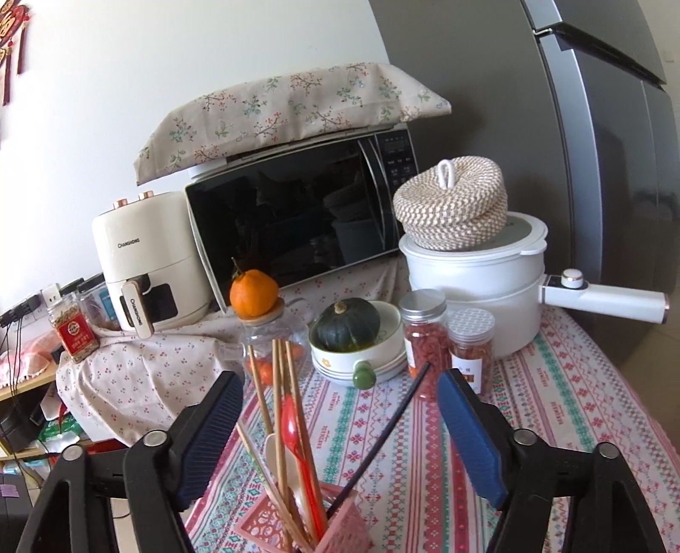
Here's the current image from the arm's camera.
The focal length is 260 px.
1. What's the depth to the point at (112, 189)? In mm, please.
733 mm.
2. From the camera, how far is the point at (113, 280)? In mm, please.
542 mm.
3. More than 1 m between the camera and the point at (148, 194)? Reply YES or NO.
NO.
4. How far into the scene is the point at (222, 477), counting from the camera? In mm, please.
339 mm.
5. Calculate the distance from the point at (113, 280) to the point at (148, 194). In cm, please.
20.3 cm.
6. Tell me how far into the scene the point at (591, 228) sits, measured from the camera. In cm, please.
42.0 cm.
